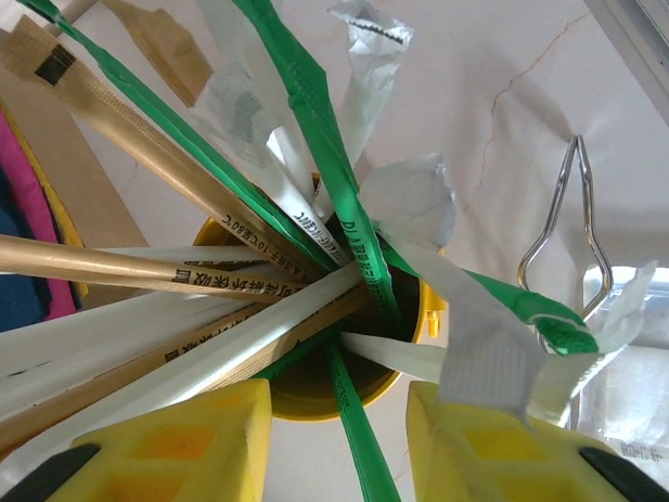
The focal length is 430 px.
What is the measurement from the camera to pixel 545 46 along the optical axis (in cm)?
23.7

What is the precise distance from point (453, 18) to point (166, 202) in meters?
0.23

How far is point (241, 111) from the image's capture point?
0.08 metres

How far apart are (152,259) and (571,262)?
0.21 metres

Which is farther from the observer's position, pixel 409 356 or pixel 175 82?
pixel 409 356

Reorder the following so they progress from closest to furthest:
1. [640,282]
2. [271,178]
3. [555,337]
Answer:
[555,337] → [271,178] → [640,282]

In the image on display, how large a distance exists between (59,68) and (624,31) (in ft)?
0.94

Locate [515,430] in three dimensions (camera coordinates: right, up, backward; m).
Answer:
(0.030, -0.030, -0.071)

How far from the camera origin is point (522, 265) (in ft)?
0.79

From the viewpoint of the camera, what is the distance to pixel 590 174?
0.23 metres

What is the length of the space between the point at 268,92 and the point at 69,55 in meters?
0.07

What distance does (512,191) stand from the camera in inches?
9.53

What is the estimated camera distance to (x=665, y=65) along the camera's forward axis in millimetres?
239

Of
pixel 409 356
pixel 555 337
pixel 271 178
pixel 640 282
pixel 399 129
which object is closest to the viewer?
pixel 555 337

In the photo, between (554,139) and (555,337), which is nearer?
(555,337)

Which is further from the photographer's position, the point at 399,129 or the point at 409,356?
the point at 399,129

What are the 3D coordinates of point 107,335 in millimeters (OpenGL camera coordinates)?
(-74, -28, -139)

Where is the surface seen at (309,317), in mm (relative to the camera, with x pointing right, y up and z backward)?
(-10, -26, -171)

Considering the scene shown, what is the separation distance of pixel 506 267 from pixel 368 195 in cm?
17.9

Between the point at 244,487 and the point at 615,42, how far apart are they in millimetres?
280

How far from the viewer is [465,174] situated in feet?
0.82

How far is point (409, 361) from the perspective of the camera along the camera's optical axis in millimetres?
130

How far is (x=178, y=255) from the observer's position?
0.15 meters
